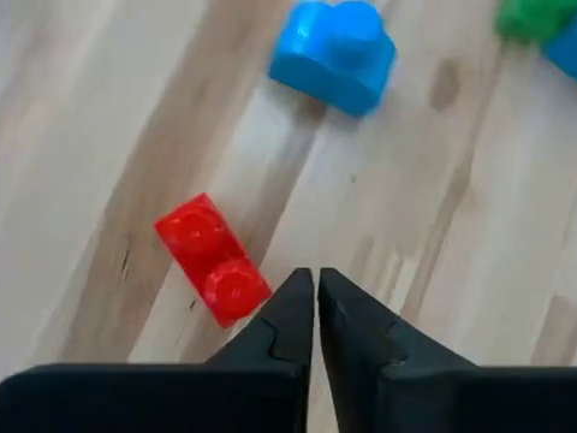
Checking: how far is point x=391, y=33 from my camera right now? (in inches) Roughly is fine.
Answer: Approximately 10 inches.
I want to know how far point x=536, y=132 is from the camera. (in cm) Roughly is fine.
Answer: Close to 26 centimetres.
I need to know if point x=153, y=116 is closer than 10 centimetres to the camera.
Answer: No.
